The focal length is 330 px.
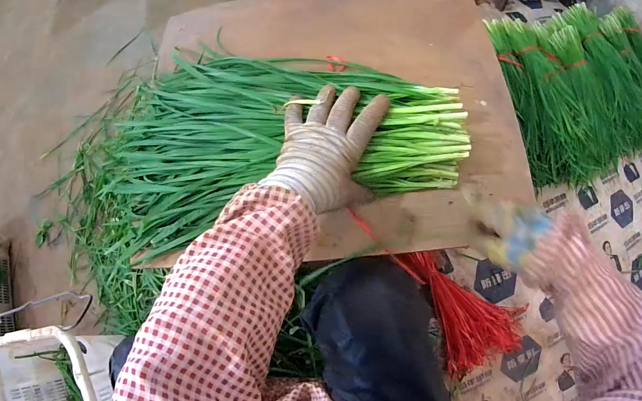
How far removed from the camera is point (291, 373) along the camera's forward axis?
0.595 meters

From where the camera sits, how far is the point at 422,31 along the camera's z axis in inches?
19.06

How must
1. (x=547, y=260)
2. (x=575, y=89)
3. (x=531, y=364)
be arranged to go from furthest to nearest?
(x=575, y=89), (x=531, y=364), (x=547, y=260)

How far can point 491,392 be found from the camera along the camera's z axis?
668 mm

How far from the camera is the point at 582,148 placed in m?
0.688

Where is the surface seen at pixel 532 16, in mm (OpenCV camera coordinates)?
(803, -737, 957)

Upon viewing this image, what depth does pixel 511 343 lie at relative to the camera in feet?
2.190

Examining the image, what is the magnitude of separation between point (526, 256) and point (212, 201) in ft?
1.202

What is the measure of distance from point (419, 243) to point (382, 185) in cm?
8.7

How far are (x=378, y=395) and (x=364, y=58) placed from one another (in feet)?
1.567

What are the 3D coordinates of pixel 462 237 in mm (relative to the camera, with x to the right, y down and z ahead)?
(169, 44, 371)

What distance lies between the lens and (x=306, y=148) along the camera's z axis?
13.67 inches

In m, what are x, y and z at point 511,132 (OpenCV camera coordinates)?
(0.281, -0.105, 0.431)

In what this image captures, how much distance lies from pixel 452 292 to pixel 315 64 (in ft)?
1.906

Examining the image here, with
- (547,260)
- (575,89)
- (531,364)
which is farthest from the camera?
(575,89)

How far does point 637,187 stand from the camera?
0.770 m

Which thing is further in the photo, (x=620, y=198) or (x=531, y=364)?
(x=620, y=198)

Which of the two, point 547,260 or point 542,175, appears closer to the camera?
point 547,260

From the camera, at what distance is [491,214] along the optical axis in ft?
1.078

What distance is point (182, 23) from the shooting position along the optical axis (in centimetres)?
53.1

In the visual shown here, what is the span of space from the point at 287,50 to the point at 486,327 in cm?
72.8

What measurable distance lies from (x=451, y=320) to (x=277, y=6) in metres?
0.756
